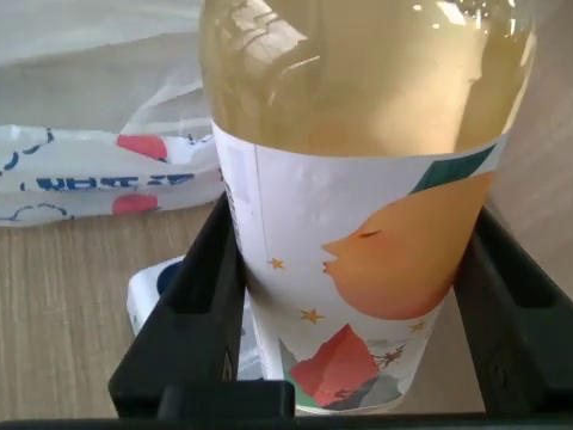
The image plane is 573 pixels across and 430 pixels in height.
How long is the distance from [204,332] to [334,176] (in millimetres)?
39

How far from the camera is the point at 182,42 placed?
1.143ft

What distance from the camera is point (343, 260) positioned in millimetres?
80

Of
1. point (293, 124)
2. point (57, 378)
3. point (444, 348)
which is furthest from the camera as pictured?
point (444, 348)

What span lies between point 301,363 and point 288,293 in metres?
0.030

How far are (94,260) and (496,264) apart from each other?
0.231 metres

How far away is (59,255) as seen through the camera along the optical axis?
243 mm

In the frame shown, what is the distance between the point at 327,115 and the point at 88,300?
0.718ft

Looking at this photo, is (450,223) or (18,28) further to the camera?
(18,28)

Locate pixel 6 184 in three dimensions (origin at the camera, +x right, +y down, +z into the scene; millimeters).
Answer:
(-160, -17, 231)

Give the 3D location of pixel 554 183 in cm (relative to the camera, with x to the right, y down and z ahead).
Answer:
(22.7, -2.7, 31.6)

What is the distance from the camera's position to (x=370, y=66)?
2.43 inches

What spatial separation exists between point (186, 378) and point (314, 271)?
0.105ft

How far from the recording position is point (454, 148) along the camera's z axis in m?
0.067

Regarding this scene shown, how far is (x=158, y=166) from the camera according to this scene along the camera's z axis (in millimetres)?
240

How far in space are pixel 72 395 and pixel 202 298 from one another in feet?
0.558

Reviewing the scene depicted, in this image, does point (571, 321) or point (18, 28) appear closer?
point (571, 321)

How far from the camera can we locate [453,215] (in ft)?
0.249

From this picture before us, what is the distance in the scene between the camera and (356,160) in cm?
6.5

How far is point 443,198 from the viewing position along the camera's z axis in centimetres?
7.2

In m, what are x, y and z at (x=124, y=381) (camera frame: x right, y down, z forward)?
(-0.027, 0.028, 0.068)

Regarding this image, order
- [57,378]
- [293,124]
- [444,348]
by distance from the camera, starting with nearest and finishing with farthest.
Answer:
[293,124] < [57,378] < [444,348]

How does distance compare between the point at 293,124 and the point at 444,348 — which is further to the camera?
the point at 444,348
